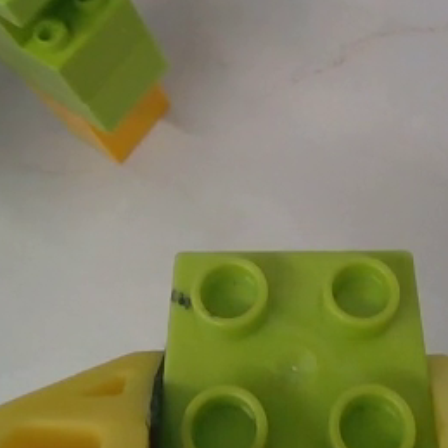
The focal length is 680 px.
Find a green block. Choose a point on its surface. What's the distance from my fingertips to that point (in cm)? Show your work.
Where the fingertips would meet: at (295, 391), depth ≈ 9.4 cm
Green block: at (298, 412), depth ≈ 7.6 cm
Forward = object depth - fingertip depth = 7.6 - 9.4 = -1.8 cm
Right of the fingertips ≈ 0.0 cm
Down from the fingertips ≈ -0.4 cm
Distance = √(forward² + right² + down²) = √((-1.8)² + 0.0² + (-0.4)²) = 1.8 cm
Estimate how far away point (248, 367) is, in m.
0.080
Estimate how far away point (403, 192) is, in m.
0.237
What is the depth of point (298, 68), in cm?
27.0
